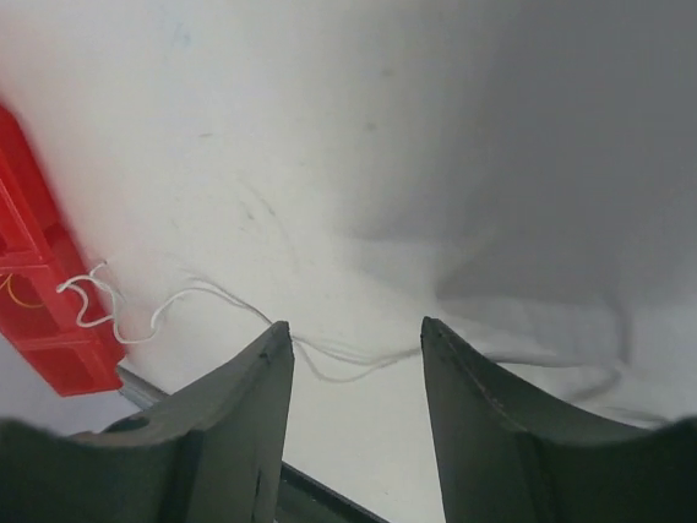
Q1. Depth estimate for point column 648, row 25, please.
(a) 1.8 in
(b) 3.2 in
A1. (b)

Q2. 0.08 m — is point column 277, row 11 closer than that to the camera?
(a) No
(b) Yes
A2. (a)

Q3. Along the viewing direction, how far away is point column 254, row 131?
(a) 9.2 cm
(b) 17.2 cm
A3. (b)

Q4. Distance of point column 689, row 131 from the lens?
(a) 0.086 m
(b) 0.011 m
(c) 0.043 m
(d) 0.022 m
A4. (a)

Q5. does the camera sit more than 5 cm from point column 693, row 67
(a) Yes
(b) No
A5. (a)

